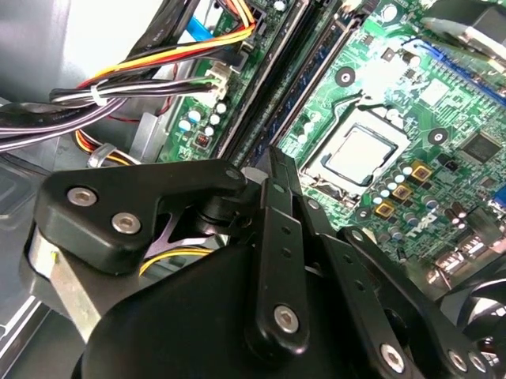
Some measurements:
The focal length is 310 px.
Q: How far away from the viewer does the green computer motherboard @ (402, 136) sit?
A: It's roughly 8 in from the lens.
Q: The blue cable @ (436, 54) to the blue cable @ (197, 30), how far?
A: approx 5 in
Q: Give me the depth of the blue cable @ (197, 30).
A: That's 6 in.
